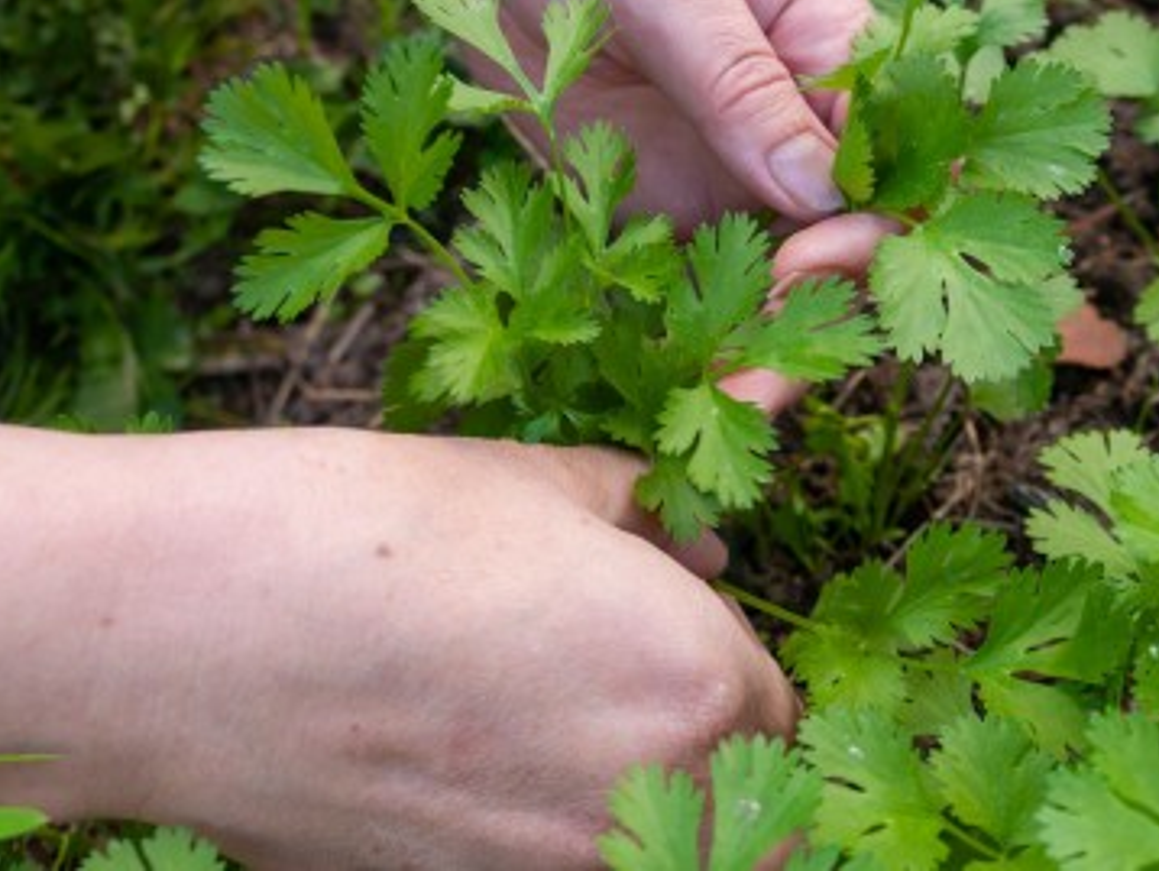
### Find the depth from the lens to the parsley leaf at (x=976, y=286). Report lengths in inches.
22.2in

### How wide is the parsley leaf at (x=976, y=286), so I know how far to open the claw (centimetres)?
4.0cm

